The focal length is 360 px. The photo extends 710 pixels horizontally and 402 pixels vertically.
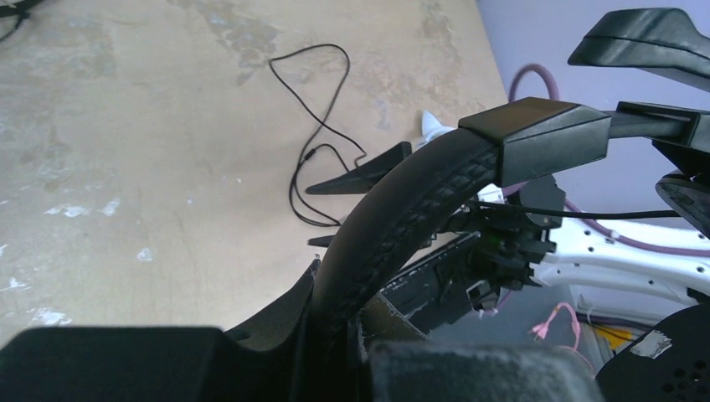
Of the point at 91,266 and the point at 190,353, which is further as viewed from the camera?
the point at 91,266

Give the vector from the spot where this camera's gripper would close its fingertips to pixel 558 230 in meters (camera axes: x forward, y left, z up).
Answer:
(0.253, -0.230, -0.005)

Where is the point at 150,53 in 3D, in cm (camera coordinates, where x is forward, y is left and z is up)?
(47.0, 27.8, 19.9)

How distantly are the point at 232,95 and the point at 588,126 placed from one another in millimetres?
518

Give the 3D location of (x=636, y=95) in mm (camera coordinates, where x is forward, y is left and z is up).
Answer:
(649, -504, 199)

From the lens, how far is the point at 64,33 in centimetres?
42.7

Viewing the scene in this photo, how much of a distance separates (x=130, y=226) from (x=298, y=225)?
0.22 m

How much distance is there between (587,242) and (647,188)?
0.42 metres

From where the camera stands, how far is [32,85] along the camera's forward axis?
408 mm

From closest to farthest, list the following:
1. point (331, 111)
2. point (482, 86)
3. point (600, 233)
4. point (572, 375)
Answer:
point (572, 375) → point (600, 233) → point (331, 111) → point (482, 86)

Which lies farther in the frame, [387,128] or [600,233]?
[387,128]

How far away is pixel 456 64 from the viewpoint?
29.37 inches

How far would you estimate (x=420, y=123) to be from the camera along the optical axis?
683 mm

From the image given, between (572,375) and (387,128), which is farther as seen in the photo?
(387,128)

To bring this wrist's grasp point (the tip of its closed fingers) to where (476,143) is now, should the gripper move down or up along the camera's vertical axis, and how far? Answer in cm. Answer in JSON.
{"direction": "up", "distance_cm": 3.8}

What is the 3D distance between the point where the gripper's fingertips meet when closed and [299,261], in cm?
41.0

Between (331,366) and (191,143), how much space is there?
1.547 ft

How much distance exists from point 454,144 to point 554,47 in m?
0.81

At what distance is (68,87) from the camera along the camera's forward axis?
424 millimetres

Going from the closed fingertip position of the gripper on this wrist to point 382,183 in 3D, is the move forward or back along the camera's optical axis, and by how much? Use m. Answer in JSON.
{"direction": "back", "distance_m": 0.059}

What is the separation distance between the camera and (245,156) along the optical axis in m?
0.52

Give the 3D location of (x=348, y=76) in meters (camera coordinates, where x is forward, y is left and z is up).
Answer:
(0.615, 0.020, 0.218)

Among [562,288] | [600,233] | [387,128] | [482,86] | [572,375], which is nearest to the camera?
[572,375]

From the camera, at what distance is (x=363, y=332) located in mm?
81

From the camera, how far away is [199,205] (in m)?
0.48

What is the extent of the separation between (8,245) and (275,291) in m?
0.30

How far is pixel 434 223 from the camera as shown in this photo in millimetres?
81
